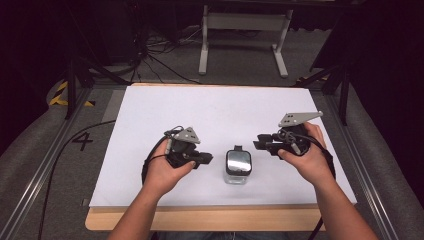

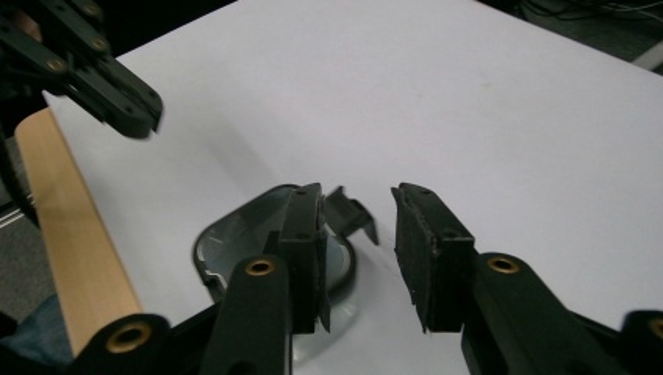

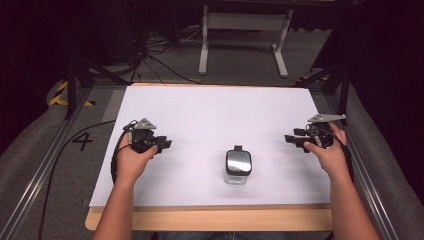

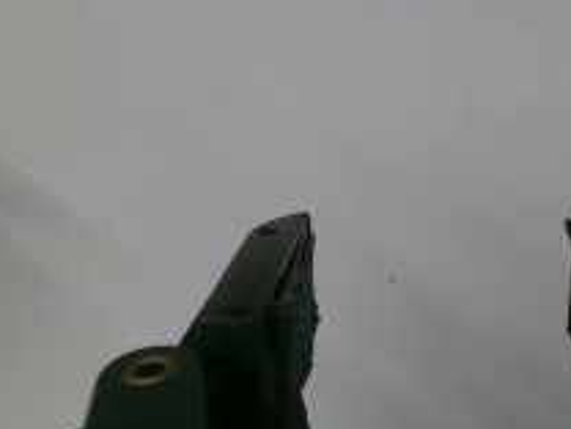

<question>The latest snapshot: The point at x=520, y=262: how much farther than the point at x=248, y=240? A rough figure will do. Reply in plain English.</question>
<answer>It's 68 mm farther away.</answer>
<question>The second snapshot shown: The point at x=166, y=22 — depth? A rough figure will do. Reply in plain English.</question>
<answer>635 mm or so.</answer>
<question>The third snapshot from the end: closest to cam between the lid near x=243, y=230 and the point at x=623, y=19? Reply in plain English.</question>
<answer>The lid near x=243, y=230, it seems.</answer>
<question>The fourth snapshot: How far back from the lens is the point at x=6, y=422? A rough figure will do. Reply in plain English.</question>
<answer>It's about 182 mm away.</answer>
